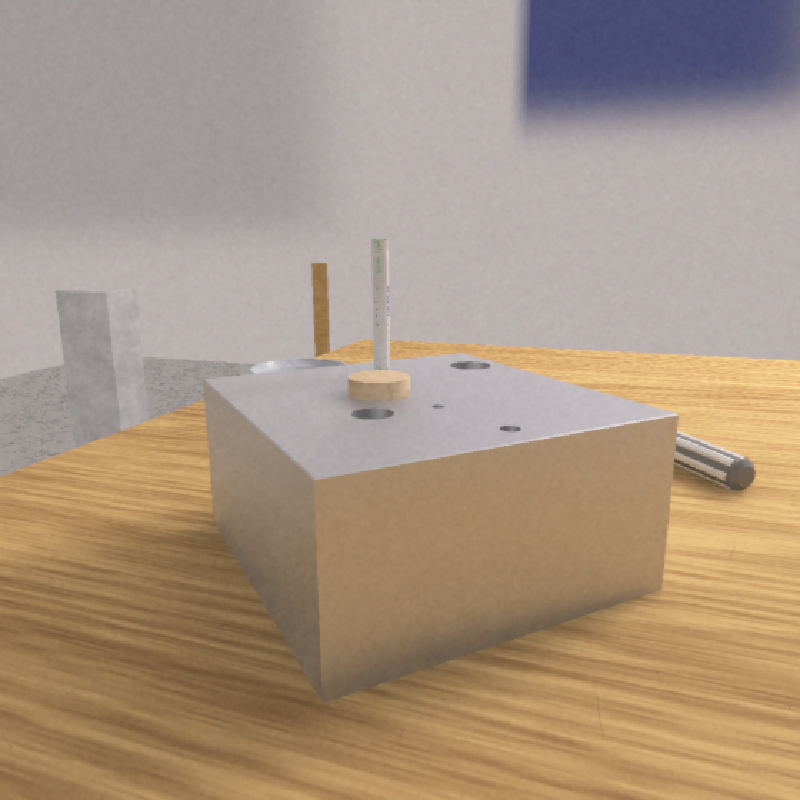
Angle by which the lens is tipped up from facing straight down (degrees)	76 deg
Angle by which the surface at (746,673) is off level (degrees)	0 deg
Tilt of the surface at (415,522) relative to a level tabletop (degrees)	90 deg
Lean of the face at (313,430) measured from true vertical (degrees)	90 deg
